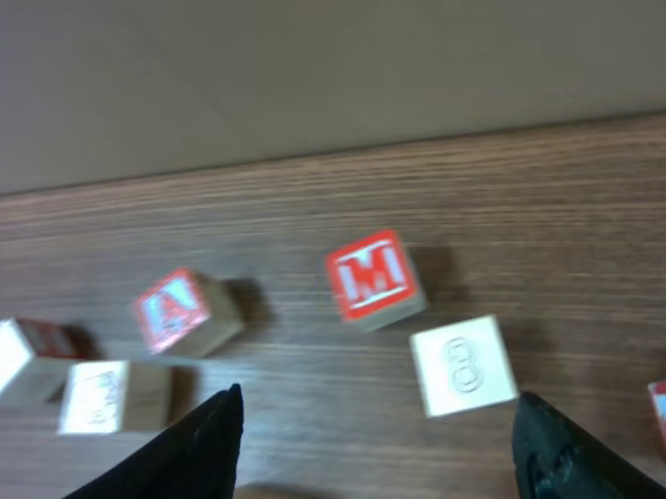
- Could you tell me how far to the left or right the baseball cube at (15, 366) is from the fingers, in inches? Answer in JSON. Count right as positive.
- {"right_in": -6.8}
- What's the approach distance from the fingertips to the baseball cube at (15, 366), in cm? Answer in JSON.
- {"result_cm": 9.7}
